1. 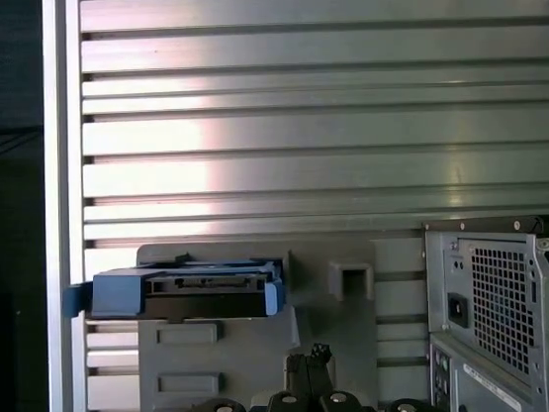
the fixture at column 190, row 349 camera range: 352 mm
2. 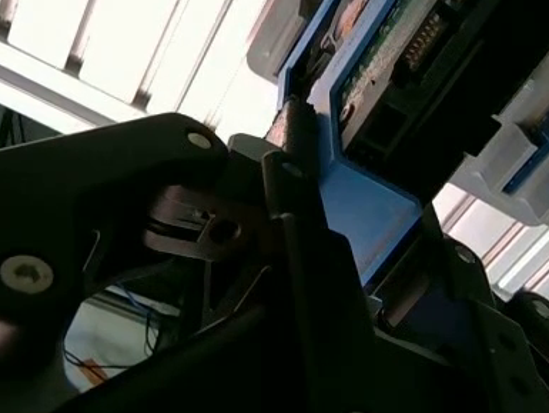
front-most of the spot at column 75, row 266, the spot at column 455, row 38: The spot at column 75, row 266
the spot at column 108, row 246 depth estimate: 100 mm
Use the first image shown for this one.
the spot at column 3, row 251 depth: 1207 mm
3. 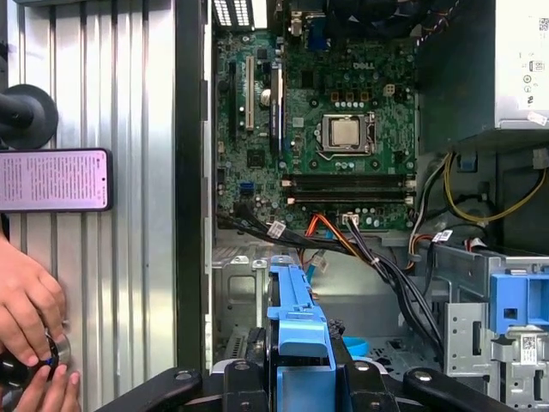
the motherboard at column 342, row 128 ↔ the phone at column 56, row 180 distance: 363 mm
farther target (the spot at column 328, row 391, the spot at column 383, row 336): The spot at column 383, row 336
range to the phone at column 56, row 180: 423 mm
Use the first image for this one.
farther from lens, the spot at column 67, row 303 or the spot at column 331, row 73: The spot at column 331, row 73
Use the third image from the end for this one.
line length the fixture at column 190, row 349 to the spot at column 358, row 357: 154 mm
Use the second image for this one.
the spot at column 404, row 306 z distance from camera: 123 mm
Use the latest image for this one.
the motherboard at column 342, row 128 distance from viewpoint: 411 mm
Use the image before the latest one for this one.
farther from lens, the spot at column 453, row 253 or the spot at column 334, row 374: The spot at column 453, row 253
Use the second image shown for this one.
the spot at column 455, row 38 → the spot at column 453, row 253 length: 45 mm
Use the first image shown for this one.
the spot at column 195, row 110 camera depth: 376 mm
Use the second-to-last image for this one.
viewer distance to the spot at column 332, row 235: 97 mm
